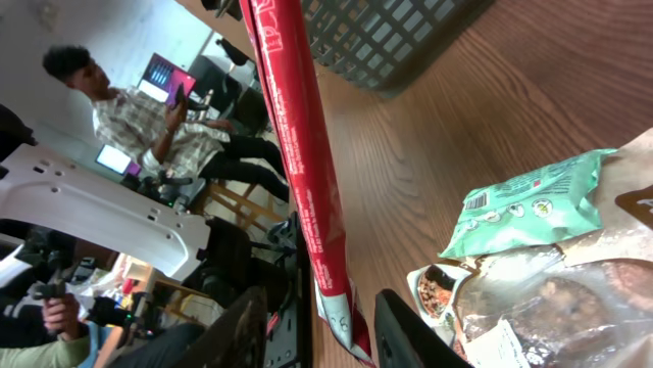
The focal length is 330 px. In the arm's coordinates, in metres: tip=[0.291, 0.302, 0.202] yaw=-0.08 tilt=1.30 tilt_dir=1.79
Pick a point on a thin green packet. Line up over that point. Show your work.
Thin green packet: pixel (534, 210)
Spot straight below the gripper: below the image
Error right in the image ~ 0.039 m
Error up in the image ~ 0.095 m
Image right, in the arm's axes = (cos(yaw), sin(yaw)) = (cos(-0.08), sin(-0.08)) = (0.997, -0.080)
Image up, in the arm's axes = (-sin(yaw), cos(yaw)) = (0.080, 0.997)
Move = error right * image right + error up * image up = 0.039 * (0.997, -0.080) + 0.095 * (0.080, 0.997) = (0.046, 0.092) m
New position = tip + move = (0.291, 0.302) + (0.046, 0.092) = (0.337, 0.394) m
Distance to move = sqrt(0.046**2 + 0.092**2) = 0.103 m
Lined up already (within 0.02 m)? 0.103 >= 0.02, so no
